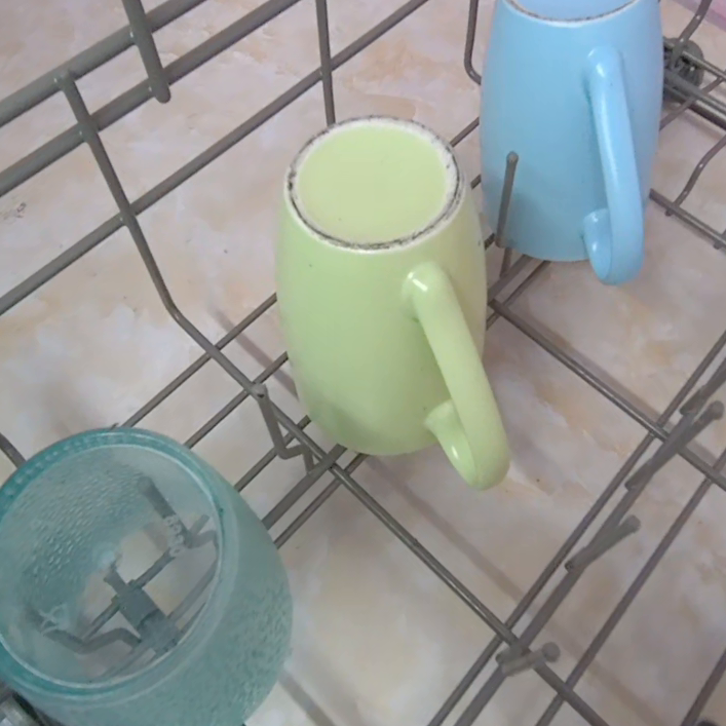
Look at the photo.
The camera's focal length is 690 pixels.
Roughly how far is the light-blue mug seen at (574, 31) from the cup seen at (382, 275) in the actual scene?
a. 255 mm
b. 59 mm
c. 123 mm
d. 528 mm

c.

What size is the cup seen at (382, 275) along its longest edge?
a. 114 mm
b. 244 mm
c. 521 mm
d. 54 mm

a.

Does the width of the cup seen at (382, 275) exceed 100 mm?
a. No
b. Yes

a.

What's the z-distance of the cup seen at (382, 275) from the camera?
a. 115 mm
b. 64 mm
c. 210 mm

c.

